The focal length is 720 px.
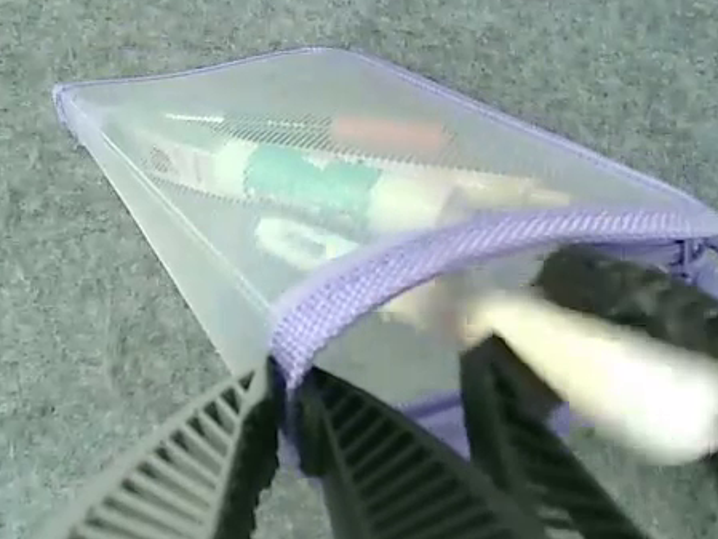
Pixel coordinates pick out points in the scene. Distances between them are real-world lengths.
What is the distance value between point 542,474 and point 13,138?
255 millimetres

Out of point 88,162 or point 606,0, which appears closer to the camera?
point 88,162

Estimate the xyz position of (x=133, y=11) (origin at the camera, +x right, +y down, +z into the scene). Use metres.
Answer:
(-0.096, -0.110, 0.304)

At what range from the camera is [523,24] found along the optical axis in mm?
344

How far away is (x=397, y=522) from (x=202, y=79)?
0.243 m

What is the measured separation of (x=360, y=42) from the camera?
325 mm

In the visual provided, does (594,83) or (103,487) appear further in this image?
(594,83)

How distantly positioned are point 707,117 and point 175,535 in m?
0.346

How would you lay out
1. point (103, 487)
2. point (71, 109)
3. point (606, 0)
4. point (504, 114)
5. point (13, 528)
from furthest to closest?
point (606, 0)
point (504, 114)
point (71, 109)
point (13, 528)
point (103, 487)

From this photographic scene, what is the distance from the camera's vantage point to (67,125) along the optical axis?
28.8 centimetres

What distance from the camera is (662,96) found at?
0.353 metres

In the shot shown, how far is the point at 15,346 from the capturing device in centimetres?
26.8

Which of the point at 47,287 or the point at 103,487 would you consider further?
the point at 47,287

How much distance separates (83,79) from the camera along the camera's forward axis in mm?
294

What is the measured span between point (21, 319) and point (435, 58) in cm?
20.9

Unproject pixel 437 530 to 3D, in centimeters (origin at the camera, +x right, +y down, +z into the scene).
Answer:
(0.9, 3.2, 8.8)

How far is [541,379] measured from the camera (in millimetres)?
127

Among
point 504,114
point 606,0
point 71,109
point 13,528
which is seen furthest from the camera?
point 606,0

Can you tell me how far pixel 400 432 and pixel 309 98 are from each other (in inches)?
8.11

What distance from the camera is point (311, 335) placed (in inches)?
4.94

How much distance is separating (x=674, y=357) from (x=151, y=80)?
240 millimetres

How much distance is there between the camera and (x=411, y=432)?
0.107 metres

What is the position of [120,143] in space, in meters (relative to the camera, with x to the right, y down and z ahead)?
(-0.089, -0.047, 0.266)
